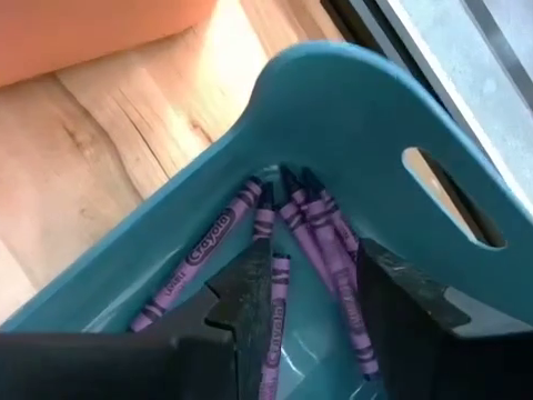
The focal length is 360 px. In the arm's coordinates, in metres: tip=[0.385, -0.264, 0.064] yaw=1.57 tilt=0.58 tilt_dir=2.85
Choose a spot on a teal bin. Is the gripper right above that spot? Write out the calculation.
Teal bin: pixel (380, 111)
Where the gripper would land: (287, 262)
Offset right in the image ≈ 0.017 m
Offset up in the image ≈ 0.045 m
Image right, in the arm's axes = (cos(yaw), sin(yaw)) = (cos(1.57), sin(1.57)) = (0.001, 1.000)
Image up, in the arm's axes = (-sin(yaw), cos(yaw)) = (-1.000, 0.001)
Move = offset right × image right + offset up × image up = 0.017 × (0.001, 1.000) + 0.045 × (-1.000, 0.001) = (-0.045, 0.017) m
New position = tip + move = (0.385, -0.264) + (-0.045, 0.017) = (0.340, -0.247) m
Length of the move = √((-0.045)² + 0.017²) = 0.048 m
Lined up (within 0.02 m)? 0.048 ≥ 0.02, so no
